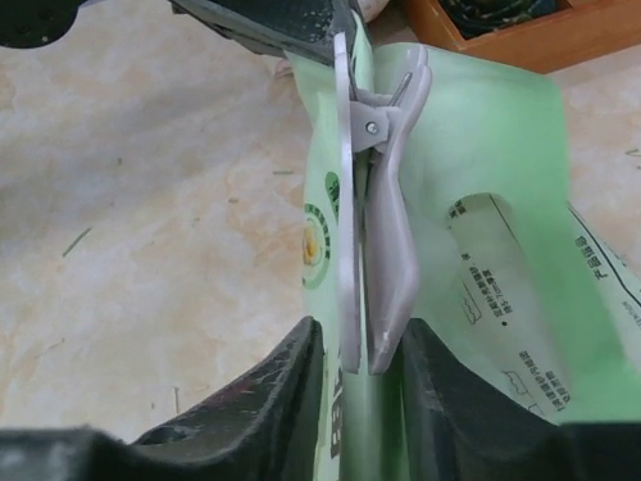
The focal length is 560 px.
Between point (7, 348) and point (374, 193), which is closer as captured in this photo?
point (374, 193)

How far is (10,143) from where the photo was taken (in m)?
0.47

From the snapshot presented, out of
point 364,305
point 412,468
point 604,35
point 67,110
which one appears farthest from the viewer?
point 67,110

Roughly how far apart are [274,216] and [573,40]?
24.7cm

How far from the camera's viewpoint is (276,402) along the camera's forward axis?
0.295 feet

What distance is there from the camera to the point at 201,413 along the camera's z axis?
0.285 feet

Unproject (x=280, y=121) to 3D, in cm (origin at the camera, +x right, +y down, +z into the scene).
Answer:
(-2.9, -9.0, 42.8)

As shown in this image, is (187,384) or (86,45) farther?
(86,45)

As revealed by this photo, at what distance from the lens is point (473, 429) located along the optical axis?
7.5cm

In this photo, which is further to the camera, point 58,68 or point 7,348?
point 58,68

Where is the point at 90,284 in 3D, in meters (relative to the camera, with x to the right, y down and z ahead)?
(-0.147, 0.029, 0.375)

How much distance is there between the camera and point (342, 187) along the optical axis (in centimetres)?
14.5

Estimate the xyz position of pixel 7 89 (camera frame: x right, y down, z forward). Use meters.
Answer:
(-0.271, -0.131, 0.514)

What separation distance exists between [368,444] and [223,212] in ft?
0.92

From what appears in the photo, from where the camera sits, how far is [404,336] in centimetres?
13.1

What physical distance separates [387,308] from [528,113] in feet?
0.35

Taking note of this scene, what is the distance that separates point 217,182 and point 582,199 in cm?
24.8

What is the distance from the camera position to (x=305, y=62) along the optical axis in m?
0.21

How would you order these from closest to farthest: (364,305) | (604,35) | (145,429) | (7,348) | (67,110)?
(364,305) < (145,429) < (7,348) < (604,35) < (67,110)

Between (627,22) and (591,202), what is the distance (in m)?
0.15

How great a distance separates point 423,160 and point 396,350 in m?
0.09

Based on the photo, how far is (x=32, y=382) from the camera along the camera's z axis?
342 mm

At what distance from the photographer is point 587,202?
33.5cm
